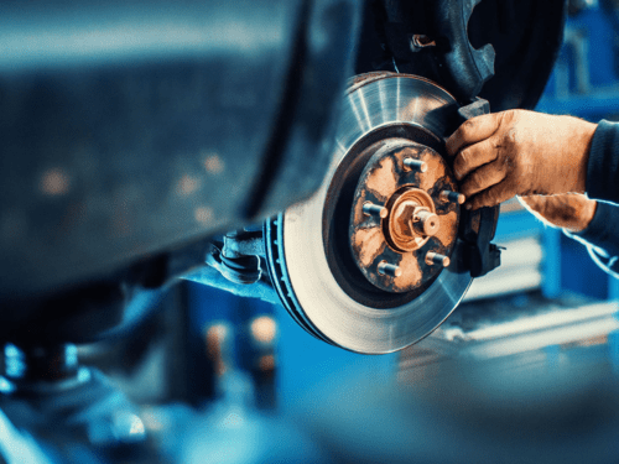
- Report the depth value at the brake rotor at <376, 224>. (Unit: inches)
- It's 35.0 in away.
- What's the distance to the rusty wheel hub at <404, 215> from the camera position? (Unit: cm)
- It's 89.1 cm away.
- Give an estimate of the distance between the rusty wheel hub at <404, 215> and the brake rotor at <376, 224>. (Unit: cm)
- Looks like 2.8 cm.
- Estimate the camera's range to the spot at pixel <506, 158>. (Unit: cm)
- Roughly 101.2 cm from the viewpoint.
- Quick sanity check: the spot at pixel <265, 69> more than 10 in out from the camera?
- Yes.
